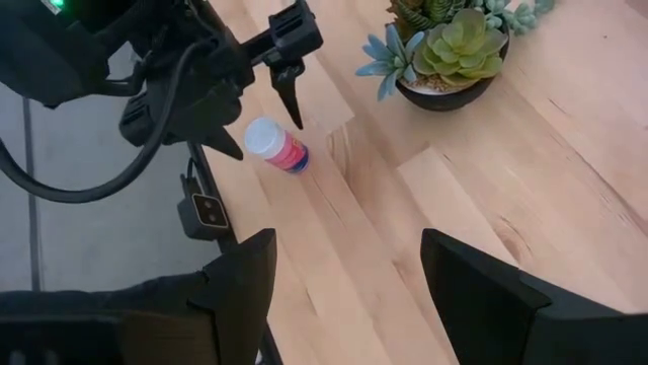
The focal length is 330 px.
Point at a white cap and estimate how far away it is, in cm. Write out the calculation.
Pixel: (264, 132)
Endpoints: (250, 124), (278, 152)
Size in the image = sqrt((278 - 250)^2 + (152 - 124)^2) = 40 px
Physical size: about 4.1 cm
Depth = focal length * physical size / size in the image = 330 * 4.1 / 40 = 33.8 cm
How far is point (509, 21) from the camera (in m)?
0.282
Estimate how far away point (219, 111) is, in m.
0.216
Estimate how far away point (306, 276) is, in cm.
35.0
